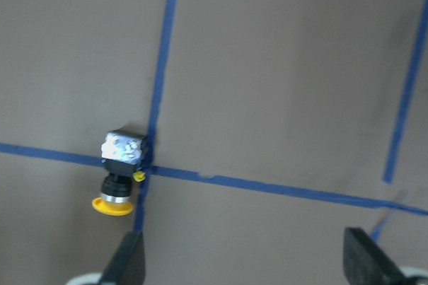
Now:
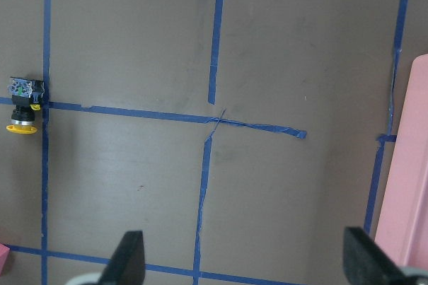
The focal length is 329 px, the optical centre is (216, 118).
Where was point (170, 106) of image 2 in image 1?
[329, 183]
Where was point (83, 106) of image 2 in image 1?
[201, 175]
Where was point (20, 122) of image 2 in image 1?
[113, 199]
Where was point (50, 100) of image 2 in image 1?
[154, 163]
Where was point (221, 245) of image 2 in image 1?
out of view
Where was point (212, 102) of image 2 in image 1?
[388, 181]
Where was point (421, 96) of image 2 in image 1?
out of view
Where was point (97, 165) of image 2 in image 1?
[212, 258]
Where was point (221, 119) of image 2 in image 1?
[397, 204]
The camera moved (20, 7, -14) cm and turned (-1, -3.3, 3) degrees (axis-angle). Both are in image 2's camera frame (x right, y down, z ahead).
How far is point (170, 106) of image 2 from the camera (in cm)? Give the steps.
In image 1: (329, 183)
Lens distortion: small
Without the rotation = (329, 183) rotated by (1, 3.3, -3) degrees = (353, 172)
Parallax in x = 353 − 170 = 183 px
Pixels from centre = 353 − 216 = 137 px
Depth = (focal length × move right − pixels from centre × move ahead) ÷ parallax = (329 × 20 − 137 × (-14)) ÷ 183 = (6580 − (-1918)) ÷ 183 = 8498 ÷ 183 = 46.4 cm
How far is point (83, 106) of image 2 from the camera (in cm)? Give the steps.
In image 1: (201, 175)
Lens distortion: small
Without the rotation = (201, 175) rotated by (1, 3.3, -3) degrees = (223, 169)
Parallax in x = 223 − 83 = 140 px
Pixels from centre = 223 − 216 = 7 px
Depth = (focal length × move right − pixels from centre × move ahead) ÷ parallax = (329 × 20 − 7 × (-14)) ÷ 140 = (6580 − (-98)) ÷ 140 = 6678 ÷ 140 = 47.7 cm
